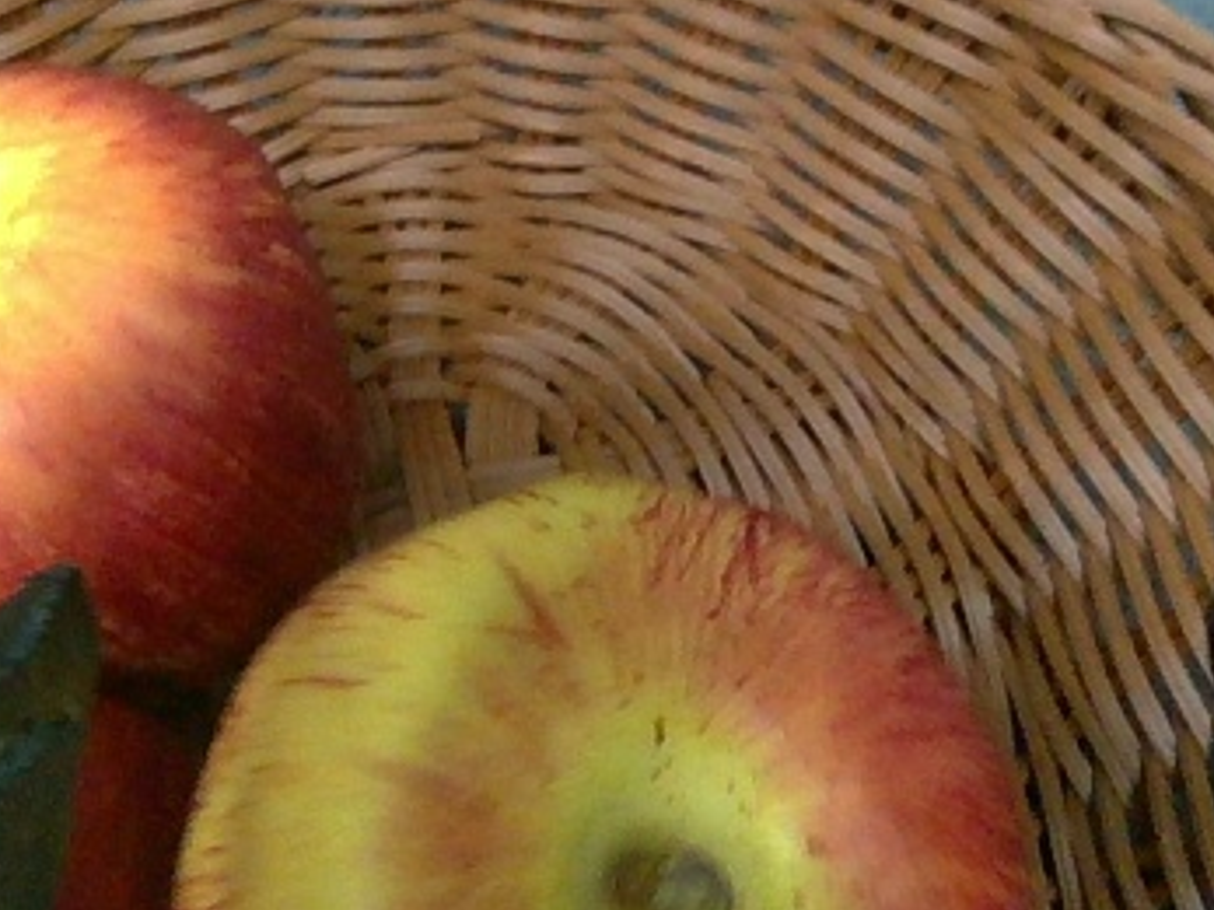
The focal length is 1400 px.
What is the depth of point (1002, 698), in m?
0.185
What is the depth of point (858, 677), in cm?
12.3
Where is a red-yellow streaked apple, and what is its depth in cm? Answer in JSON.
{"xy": [610, 838], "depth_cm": 11.2}
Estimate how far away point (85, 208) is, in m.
0.136
